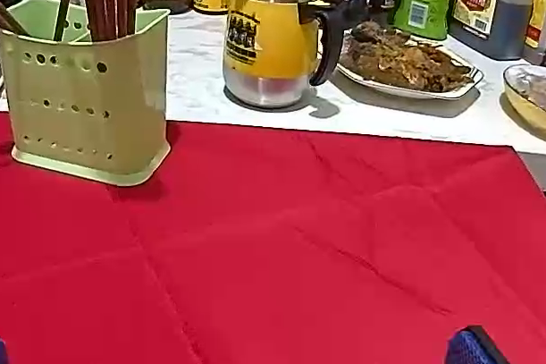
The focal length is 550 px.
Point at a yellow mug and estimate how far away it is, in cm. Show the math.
Location: (273, 22)
Endpoints: (225, 35), (340, 49)
Apparent size = sqrt((340 - 225)**2 + (49 - 35)**2) = 116 px
True size ~ 12.3 cm
Distance = focal length * true size / apparent size = 550 * 12.3 / 116 = 58.3 cm
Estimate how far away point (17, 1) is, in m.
0.889
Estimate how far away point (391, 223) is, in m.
0.443
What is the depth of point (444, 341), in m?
0.342
